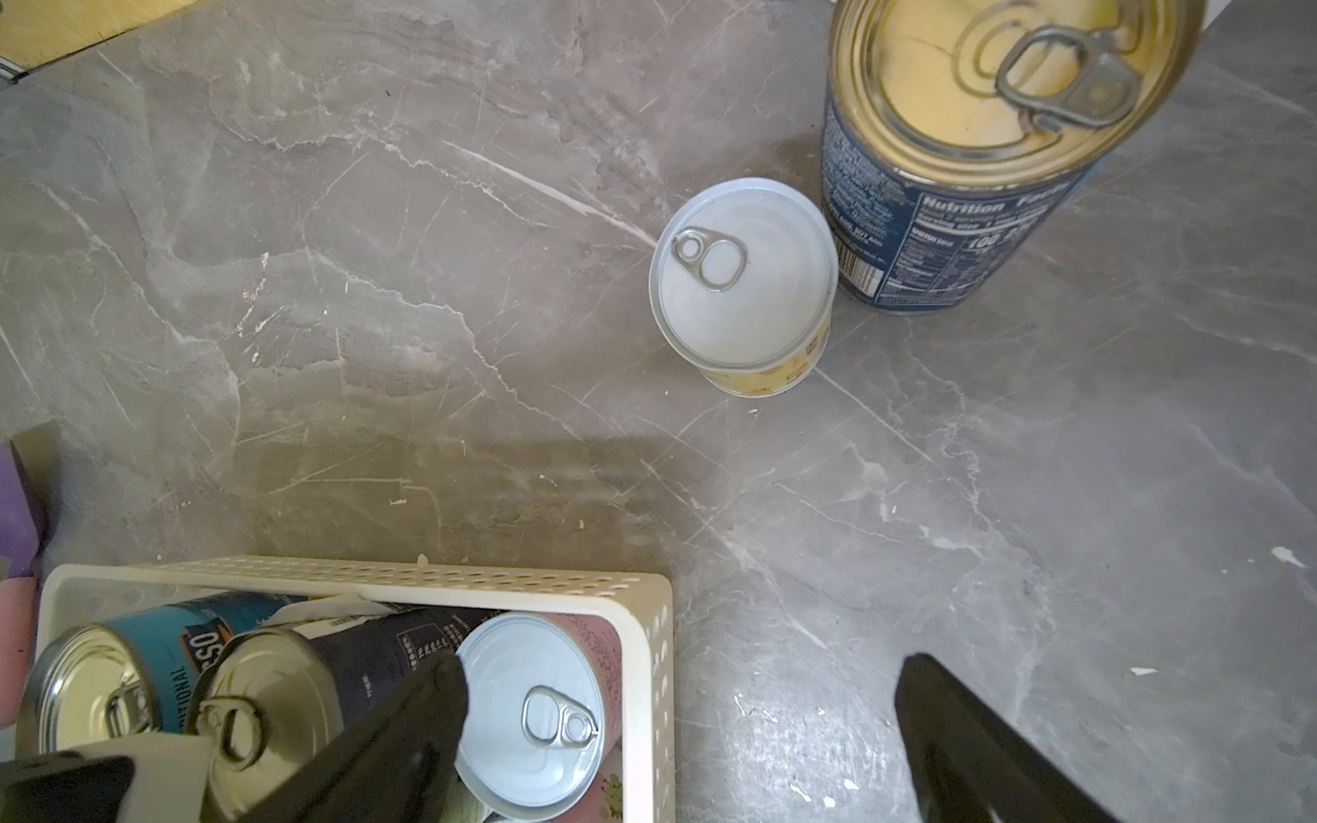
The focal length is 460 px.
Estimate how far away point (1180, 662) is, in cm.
18.9
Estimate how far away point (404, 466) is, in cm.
29.6
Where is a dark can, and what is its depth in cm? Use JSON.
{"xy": [981, 101], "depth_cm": 12.8}
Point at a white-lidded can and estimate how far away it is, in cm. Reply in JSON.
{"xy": [743, 267], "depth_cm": 19.0}
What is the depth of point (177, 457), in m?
0.349
